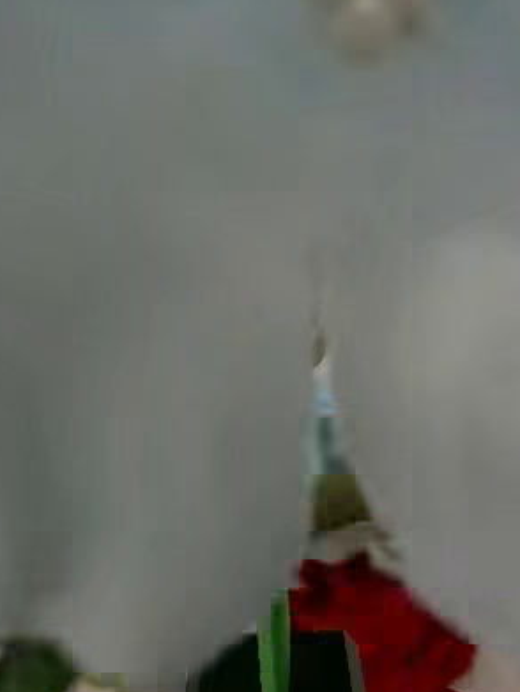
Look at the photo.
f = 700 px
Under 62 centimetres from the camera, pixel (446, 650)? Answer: yes
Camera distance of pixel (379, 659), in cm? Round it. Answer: 28 centimetres
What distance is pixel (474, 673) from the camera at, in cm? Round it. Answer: 31 centimetres
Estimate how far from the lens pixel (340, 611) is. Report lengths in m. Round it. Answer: 0.29 metres
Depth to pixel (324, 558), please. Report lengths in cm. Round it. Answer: 36 centimetres
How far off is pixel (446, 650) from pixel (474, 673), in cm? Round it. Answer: 4 centimetres
